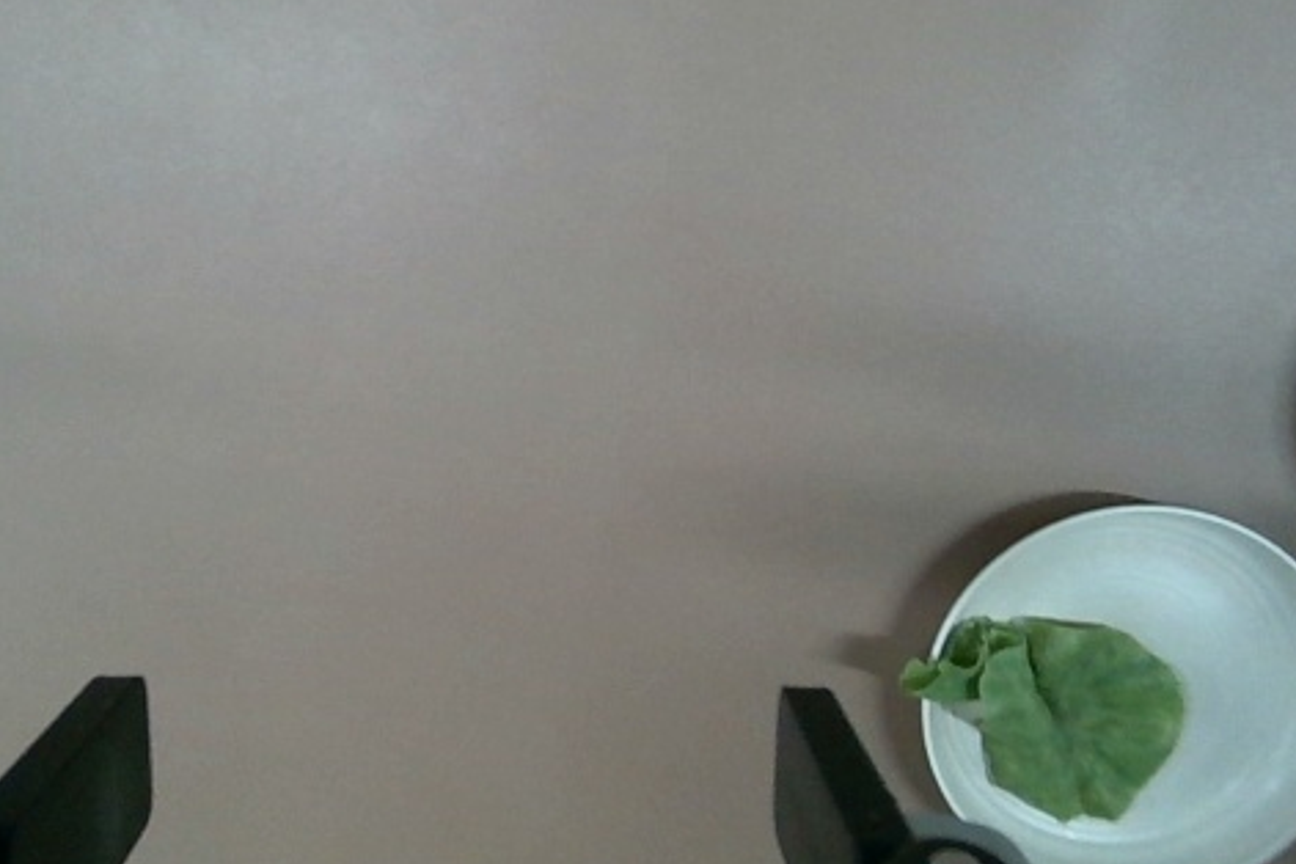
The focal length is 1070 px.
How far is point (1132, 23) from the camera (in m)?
0.485
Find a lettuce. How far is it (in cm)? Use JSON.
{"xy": [1077, 708], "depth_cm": 51.0}
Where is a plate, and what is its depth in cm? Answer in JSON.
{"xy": [1217, 601], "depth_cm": 50.8}
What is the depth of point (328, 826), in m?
0.574
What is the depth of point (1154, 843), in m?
0.521
